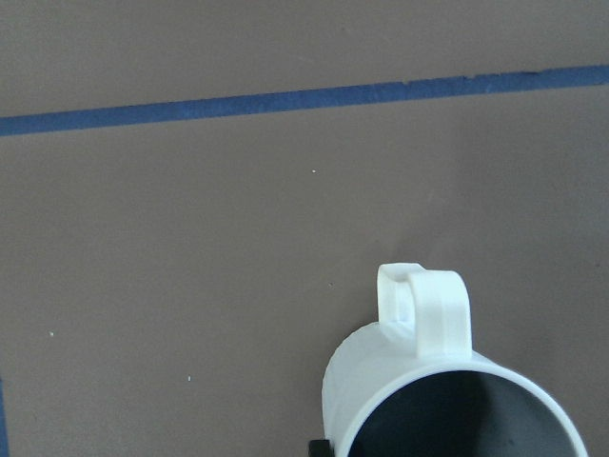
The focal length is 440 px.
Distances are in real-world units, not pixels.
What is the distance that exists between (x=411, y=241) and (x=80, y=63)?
7.84 inches

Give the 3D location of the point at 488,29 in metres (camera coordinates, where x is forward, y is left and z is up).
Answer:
(0.226, -0.094, 0.103)

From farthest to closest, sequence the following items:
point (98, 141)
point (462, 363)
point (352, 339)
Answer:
1. point (98, 141)
2. point (352, 339)
3. point (462, 363)

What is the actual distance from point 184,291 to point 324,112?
0.395 ft

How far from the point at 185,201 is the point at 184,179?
1.2 cm

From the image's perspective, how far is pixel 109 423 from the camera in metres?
0.242

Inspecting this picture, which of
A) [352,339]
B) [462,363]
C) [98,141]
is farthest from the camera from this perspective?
[98,141]

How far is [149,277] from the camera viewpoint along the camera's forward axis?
0.238m

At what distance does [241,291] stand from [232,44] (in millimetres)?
130

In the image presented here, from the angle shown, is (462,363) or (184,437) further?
(184,437)

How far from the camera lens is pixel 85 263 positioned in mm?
239

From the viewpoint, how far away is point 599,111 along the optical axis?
0.740 feet

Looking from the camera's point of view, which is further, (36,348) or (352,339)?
(36,348)

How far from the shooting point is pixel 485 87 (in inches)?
8.94

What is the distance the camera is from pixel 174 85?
233 mm

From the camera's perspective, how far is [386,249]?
0.232 metres

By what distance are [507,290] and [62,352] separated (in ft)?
0.791

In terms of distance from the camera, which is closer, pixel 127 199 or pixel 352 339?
pixel 352 339

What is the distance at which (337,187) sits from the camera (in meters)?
0.232

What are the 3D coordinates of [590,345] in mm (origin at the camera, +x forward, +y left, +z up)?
(230, -149, -60)

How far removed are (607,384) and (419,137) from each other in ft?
0.534

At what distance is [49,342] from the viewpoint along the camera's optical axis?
241mm

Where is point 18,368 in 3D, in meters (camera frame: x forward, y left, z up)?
(0.243, 0.158, -0.076)
